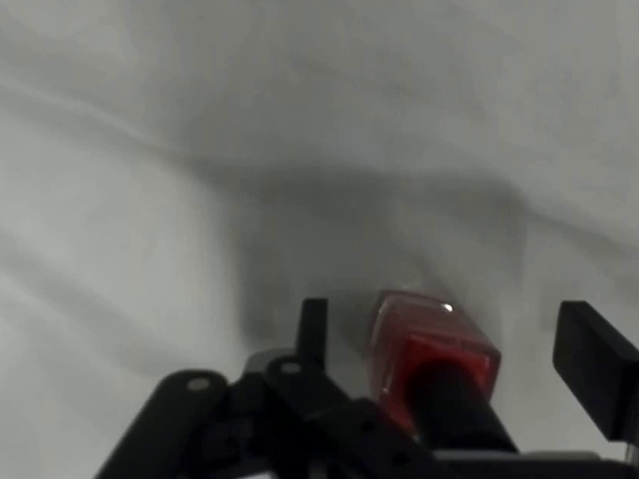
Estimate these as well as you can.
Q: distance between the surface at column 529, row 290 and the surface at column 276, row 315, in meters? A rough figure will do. approx. 0.08 m
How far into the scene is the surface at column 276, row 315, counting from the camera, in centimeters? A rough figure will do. approx. 18 cm
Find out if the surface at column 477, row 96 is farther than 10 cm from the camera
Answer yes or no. yes
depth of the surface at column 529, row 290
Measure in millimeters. approx. 178 mm
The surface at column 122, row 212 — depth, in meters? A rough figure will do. approx. 0.18 m
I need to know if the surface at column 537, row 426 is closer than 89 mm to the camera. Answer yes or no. no
